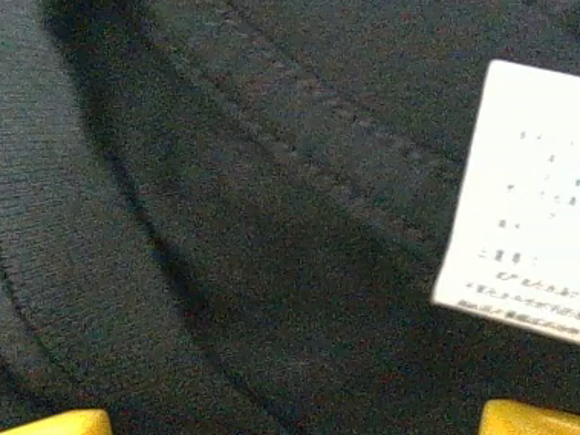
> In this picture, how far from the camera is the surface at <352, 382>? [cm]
9.1 centimetres
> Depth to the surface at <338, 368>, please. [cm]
9.1 centimetres
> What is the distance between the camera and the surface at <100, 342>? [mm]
90 millimetres
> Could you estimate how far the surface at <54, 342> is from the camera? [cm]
8.8 centimetres
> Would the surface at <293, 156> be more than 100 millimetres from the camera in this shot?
no
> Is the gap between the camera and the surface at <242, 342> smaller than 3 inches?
no
